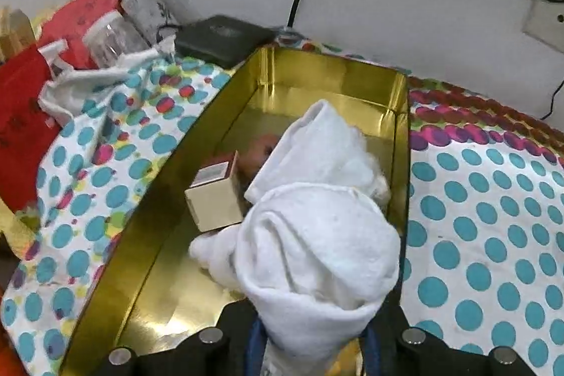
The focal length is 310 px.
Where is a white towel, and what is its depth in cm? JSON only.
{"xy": [312, 254], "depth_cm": 8.0}
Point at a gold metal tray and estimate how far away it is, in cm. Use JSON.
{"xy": [154, 297], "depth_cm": 17.8}
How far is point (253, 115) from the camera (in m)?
0.293
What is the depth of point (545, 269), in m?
0.215
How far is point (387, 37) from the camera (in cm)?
36.7
